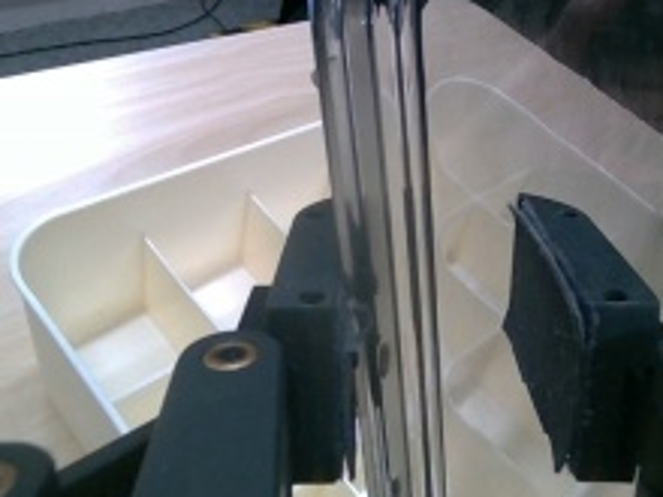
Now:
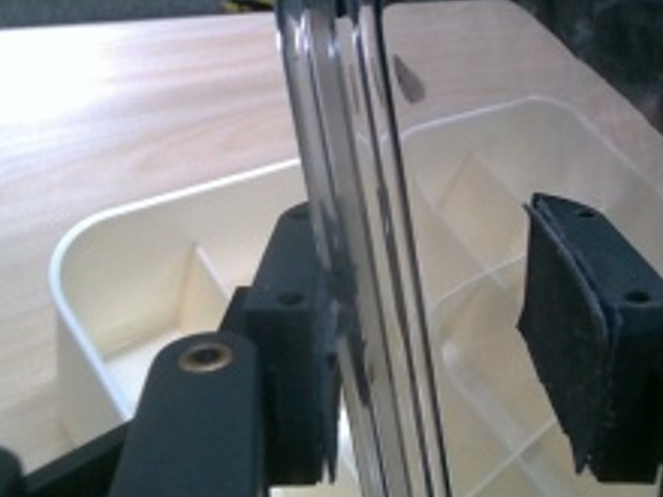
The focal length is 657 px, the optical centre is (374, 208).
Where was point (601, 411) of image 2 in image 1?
on the gripper
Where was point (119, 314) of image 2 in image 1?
[88, 302]
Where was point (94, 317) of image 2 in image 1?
[61, 306]
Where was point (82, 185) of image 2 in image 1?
[58, 203]
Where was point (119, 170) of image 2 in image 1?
[89, 188]
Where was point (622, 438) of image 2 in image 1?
on the gripper
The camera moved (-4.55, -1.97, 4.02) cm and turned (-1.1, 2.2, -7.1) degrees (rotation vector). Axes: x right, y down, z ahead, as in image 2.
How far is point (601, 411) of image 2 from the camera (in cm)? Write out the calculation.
Same point in image 1: it moves with the camera, so can't triangulate
Estimated depth ≈ 7.7 cm
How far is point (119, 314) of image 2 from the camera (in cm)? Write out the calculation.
Same point in image 1: (88, 302)
Lens distortion: small
With the camera's turn undone = (88, 302) rotated by (1.1, -2.2, 7.1) degrees = (49, 253)
Disparity in x = 49 - 119 = -70 px
Pixels from centre = 49 - 374 = -325 px
Depth = (focal length × move right - pixels from centre × move ahead) / disparity = (657 × (-4.55) - (-325) × 4.02) / (-70) = (-2989.35 - (-1306.5)) / (-70) = -1682.85 / (-70) = 24.0 cm
